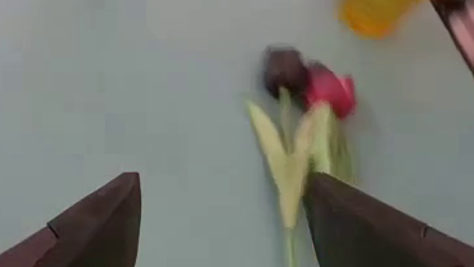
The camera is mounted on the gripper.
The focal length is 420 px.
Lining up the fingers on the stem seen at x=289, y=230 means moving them 55 mm right and 108 mm down.
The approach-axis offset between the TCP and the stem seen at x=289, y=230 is 141 mm.
